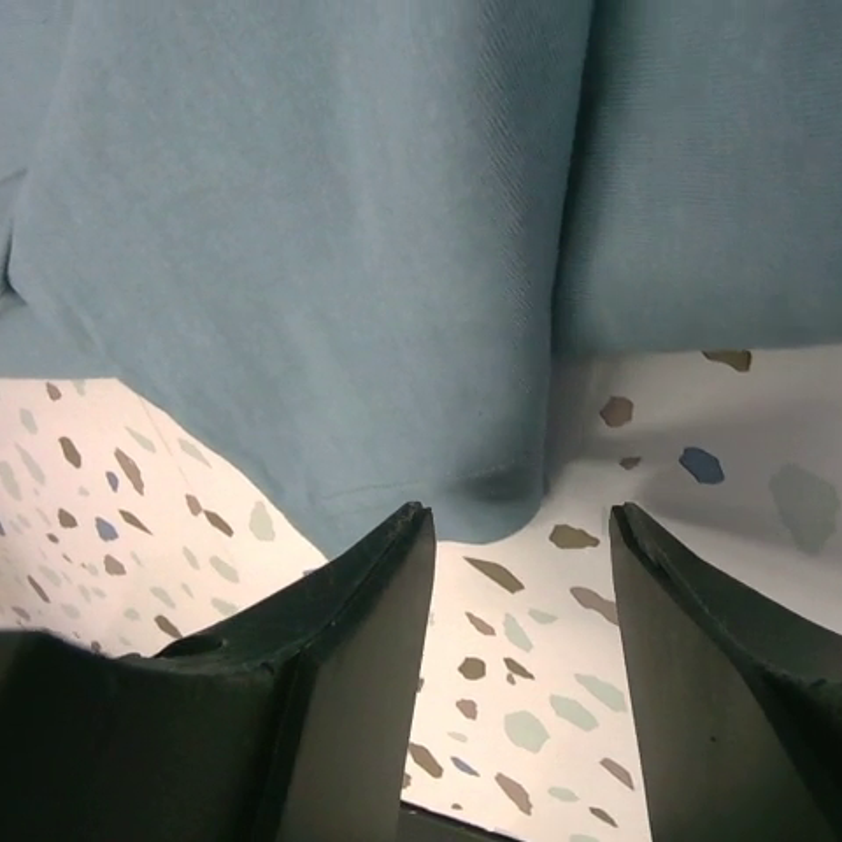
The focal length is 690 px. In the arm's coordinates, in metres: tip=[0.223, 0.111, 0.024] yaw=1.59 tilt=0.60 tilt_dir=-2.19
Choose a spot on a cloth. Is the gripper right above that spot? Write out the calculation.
Cloth: pixel (330, 223)
Where the gripper would land: (542, 489)
Error right in the picture ≈ -0.047 m
Error up in the picture ≈ 0.056 m
Picture right, in the arm's axes = (cos(yaw), sin(yaw)) = (cos(1.59), sin(1.59)) = (-0.019, 1.000)
Picture up, in the arm's axes = (-sin(yaw), cos(yaw)) = (-1.000, -0.019)
Move = error right · picture right + error up · picture up = -0.047 · (-0.019, 1.000) + 0.056 · (-1.000, -0.019) = (-0.055, -0.048) m
New position = tip + move = (0.223, 0.111) + (-0.055, -0.048) = (0.168, 0.063) m
Distance to move = √((-0.055)² + (-0.048)²) = 0.073 m
Lined up (within 0.02 m)? 0.073 ≥ 0.02, so no
